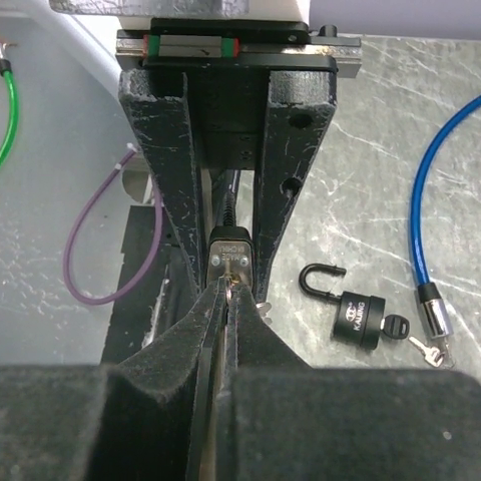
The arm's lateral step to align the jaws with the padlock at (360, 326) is 13.0 centimetres right.
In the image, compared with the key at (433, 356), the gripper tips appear higher.
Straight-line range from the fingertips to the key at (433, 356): 40.8 centimetres.
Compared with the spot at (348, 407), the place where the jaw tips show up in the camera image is higher.
